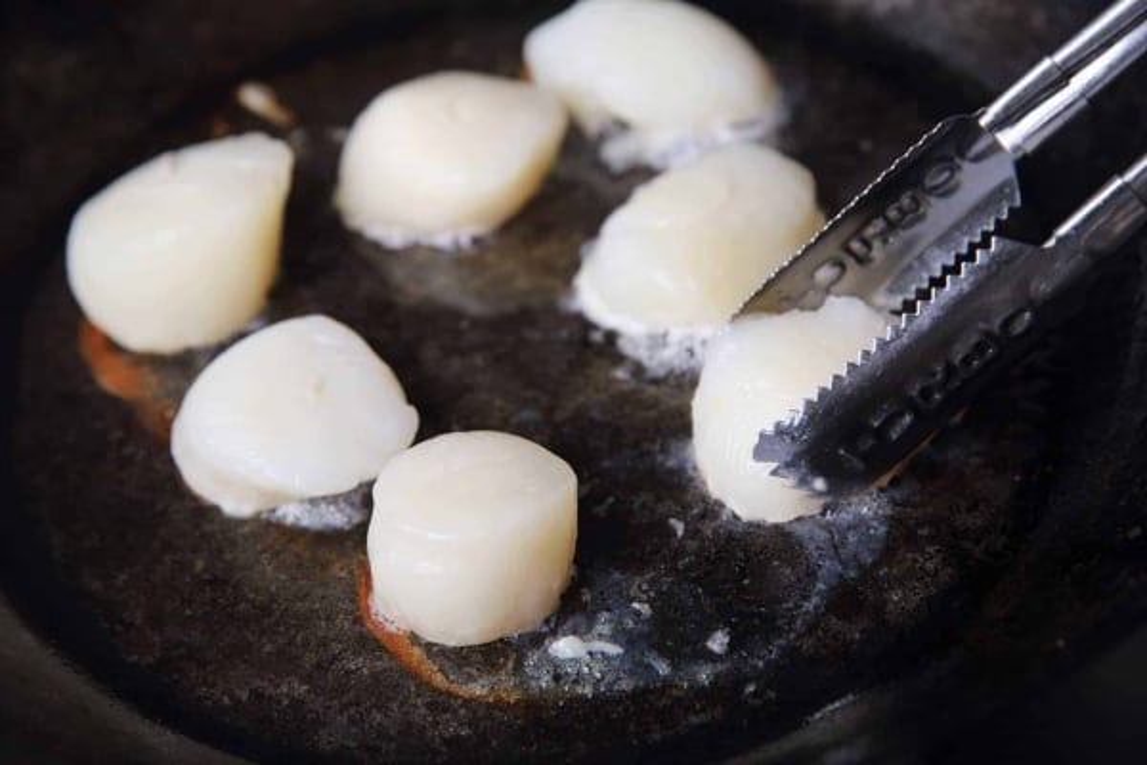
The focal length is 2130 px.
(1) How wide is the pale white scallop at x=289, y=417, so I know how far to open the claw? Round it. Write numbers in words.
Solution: Four centimetres.
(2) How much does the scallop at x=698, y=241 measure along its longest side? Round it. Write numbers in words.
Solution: Four centimetres.
